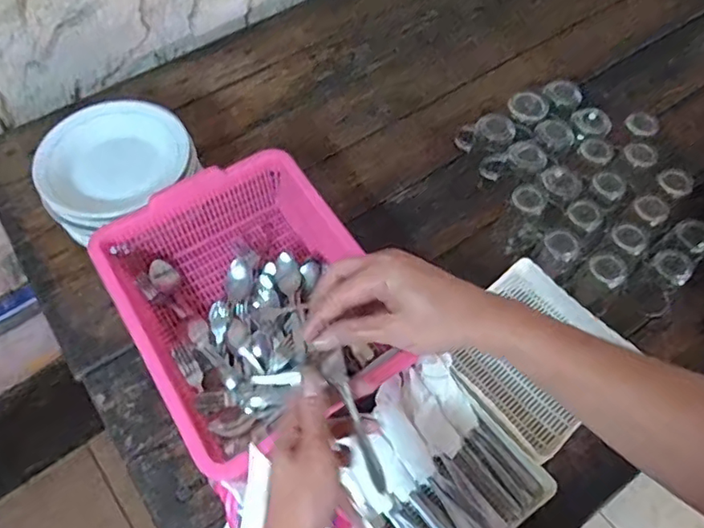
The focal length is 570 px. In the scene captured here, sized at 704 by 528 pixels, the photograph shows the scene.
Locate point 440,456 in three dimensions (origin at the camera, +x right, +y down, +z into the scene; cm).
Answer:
(11.2, 24.5, 73.1)

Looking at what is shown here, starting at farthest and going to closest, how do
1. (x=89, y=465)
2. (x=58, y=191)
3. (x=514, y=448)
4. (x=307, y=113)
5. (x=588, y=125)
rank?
(x=89, y=465) > (x=307, y=113) > (x=588, y=125) > (x=58, y=191) > (x=514, y=448)

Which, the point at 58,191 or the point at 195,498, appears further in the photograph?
the point at 58,191

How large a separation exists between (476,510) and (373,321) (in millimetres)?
391

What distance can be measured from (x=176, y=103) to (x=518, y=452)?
0.847m

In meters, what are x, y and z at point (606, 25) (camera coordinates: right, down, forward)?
(0.510, -0.478, 1.151)

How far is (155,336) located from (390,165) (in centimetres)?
50.4

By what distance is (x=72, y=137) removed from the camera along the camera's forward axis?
0.875m

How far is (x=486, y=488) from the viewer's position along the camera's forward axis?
72.0cm

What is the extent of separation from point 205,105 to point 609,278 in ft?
2.512

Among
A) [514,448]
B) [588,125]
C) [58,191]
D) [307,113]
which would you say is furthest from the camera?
[307,113]

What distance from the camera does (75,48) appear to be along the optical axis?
1.064 meters

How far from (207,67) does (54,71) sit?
28.0cm

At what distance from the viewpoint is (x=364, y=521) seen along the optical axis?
671mm

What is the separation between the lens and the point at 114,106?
35.70 inches

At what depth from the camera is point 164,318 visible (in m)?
0.836

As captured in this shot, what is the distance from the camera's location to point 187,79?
1134 mm

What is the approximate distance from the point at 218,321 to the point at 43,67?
64.5cm

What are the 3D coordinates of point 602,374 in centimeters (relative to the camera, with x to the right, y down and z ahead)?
(17.6, 7.8, 40.5)

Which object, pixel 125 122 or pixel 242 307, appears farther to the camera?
pixel 125 122

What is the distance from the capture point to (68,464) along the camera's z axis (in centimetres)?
139.9

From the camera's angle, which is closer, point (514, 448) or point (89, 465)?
point (514, 448)

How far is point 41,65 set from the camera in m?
1.052
